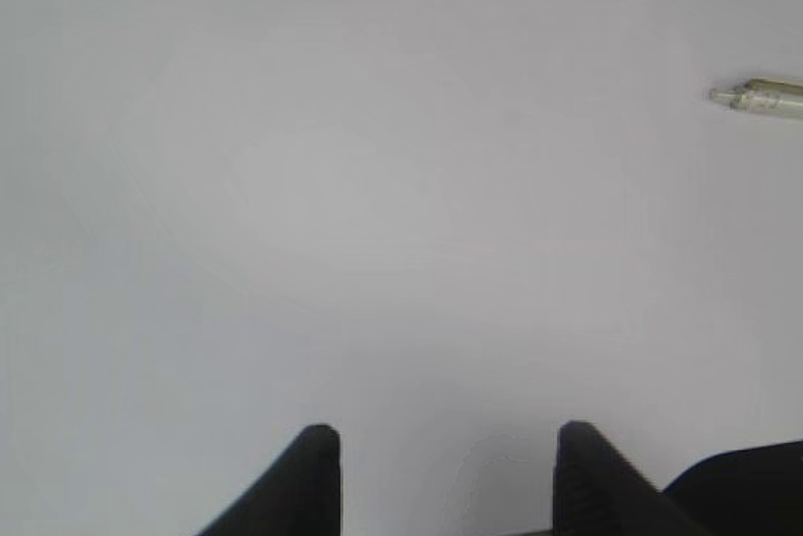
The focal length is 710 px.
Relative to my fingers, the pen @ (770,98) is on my right.
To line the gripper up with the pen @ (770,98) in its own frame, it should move 6.1 inches to the right and 1.3 inches up.
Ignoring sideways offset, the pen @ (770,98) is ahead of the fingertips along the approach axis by 9.9 inches.
